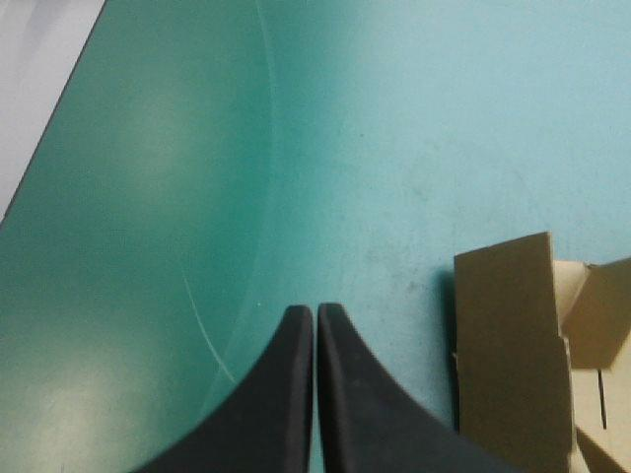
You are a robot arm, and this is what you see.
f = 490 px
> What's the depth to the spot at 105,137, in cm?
about 41.2 centimetres
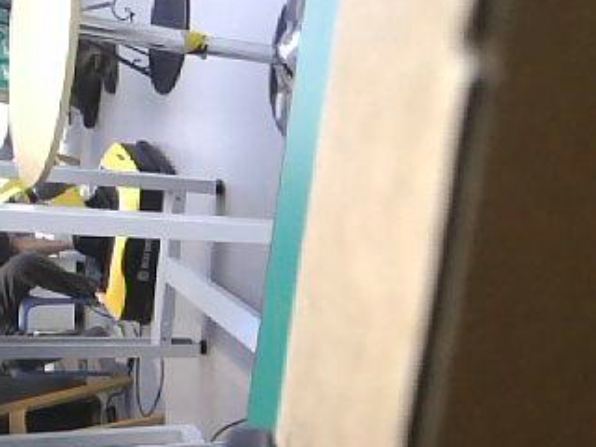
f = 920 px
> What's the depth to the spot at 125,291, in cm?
about 380.0 centimetres
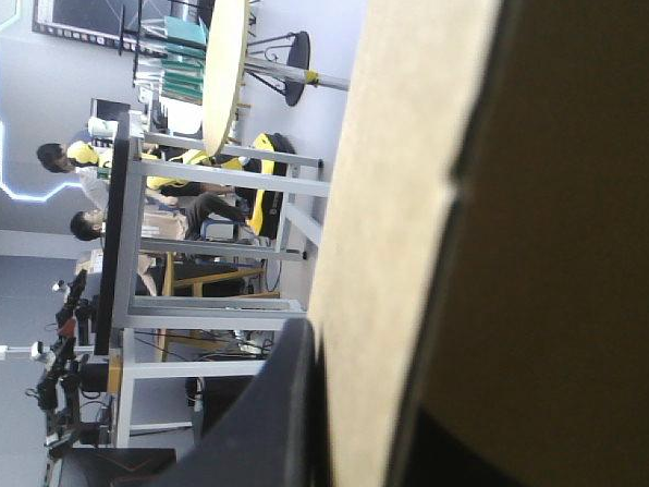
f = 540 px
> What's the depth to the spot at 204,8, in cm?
about 492.4 centimetres
